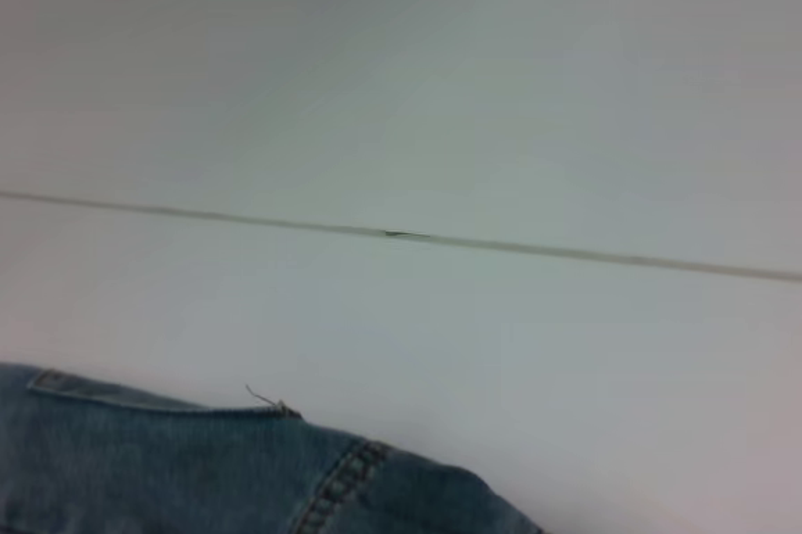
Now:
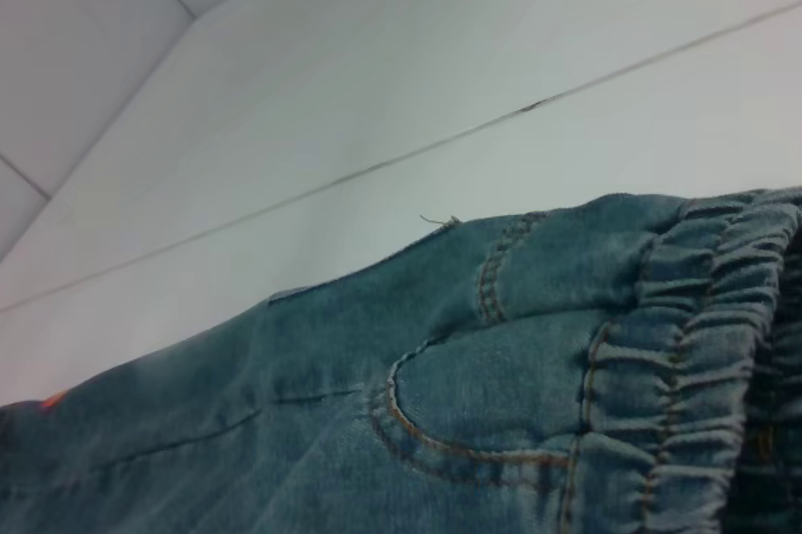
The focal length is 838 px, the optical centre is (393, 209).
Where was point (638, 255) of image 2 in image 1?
out of view
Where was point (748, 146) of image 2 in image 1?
[601, 419]
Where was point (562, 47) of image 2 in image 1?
[449, 175]
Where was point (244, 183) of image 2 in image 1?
[53, 147]
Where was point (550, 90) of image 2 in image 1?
[423, 223]
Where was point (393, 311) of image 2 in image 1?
[176, 479]
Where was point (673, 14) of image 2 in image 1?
[568, 201]
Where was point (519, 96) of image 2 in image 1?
[390, 211]
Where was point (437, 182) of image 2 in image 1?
[273, 275]
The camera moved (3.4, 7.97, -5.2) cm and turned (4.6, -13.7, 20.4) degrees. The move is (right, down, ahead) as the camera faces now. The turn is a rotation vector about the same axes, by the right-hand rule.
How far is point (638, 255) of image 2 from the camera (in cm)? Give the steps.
Same point in image 1: out of view, so can't triangulate
Depth by eye ≈ 25.3 cm
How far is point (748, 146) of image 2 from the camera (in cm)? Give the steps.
Same point in image 1: (601, 419)
Lens distortion: small
With the camera's turn undone = (601, 419) rotated by (-4.6, 13.7, -20.4) degrees = (919, 381)
Shift in y = 381 − 146 = 235 px
Pixels from centre = 381 − 209 = 172 px
Depth = (focal length × move down − pixels from centre × move ahead) ÷ shift = (838 × 7.97 − 172 × (-5.2)) ÷ 235 = (6678.86 − (-894.4)) ÷ 235 = 7573.26 ÷ 235 = 32.2 cm
